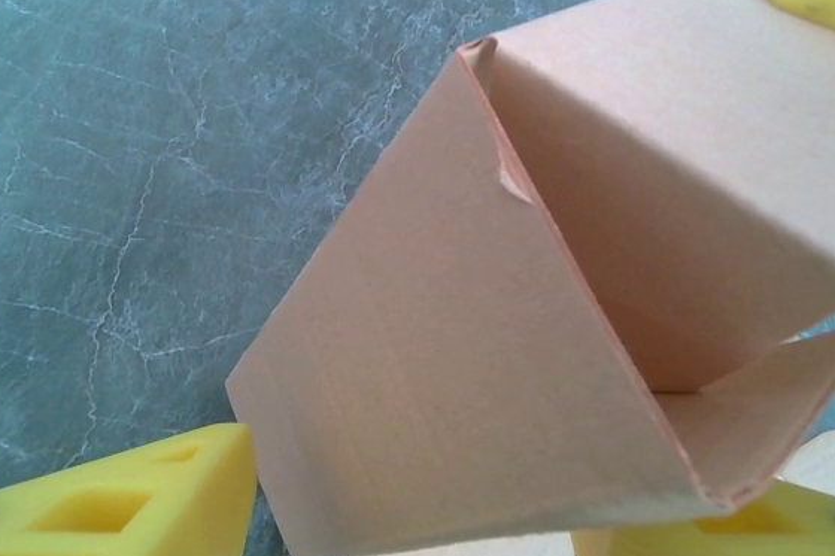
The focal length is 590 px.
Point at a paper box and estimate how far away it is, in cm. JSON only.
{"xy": [531, 337], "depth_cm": 5.9}
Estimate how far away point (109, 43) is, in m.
0.166
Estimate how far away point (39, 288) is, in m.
0.134
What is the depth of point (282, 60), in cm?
19.1
